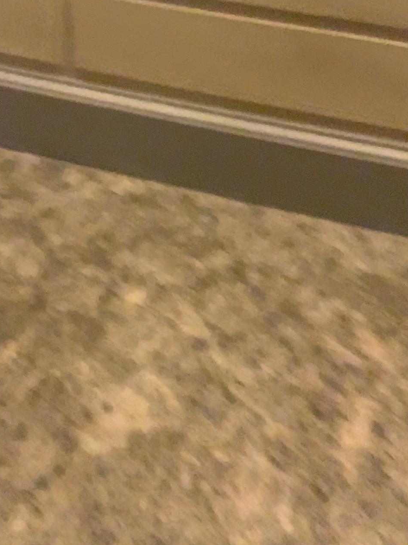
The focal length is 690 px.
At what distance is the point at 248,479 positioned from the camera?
1542 mm

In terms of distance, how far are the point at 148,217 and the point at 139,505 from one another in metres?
1.08

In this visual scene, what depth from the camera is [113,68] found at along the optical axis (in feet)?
7.72

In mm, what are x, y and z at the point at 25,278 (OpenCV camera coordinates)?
(-517, 19, 1985)

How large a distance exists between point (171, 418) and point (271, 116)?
113 centimetres

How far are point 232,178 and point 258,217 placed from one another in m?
0.17

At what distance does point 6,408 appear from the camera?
161 centimetres

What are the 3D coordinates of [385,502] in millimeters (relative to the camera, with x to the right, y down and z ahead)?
(388, 494, 1536)

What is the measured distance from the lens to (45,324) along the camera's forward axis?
185 centimetres

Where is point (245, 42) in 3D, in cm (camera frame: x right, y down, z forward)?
(13, -73, 219)

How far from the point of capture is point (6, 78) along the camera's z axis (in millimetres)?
2435

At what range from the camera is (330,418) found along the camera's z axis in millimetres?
1710

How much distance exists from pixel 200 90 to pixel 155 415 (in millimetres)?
1167

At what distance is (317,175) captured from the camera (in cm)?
235

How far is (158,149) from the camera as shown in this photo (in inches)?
95.4

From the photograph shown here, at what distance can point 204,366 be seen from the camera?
1.80m

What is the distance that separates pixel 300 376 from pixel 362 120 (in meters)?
0.91
